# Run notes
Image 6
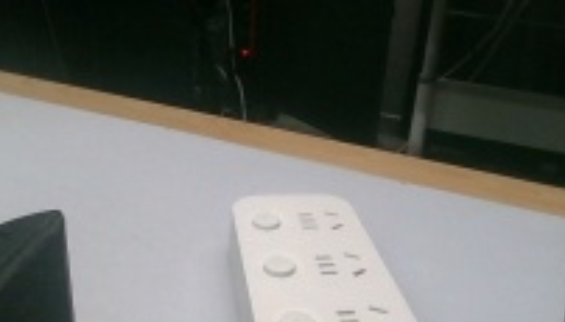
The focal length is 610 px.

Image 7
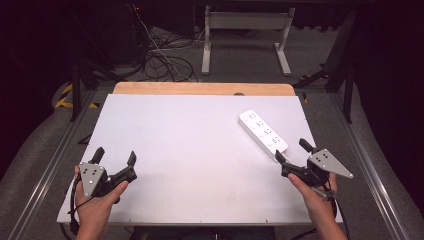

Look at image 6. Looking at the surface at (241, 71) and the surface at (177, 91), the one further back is the surface at (241, 71).
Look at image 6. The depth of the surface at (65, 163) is 1.5 feet.
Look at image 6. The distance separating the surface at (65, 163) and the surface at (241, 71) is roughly 6.3 feet.
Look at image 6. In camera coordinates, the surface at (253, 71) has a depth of 8.1 feet.
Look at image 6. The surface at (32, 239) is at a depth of 0.3 feet.
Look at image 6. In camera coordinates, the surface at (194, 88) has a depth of 5.9 feet.
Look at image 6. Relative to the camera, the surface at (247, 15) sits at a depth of 7.5 feet.
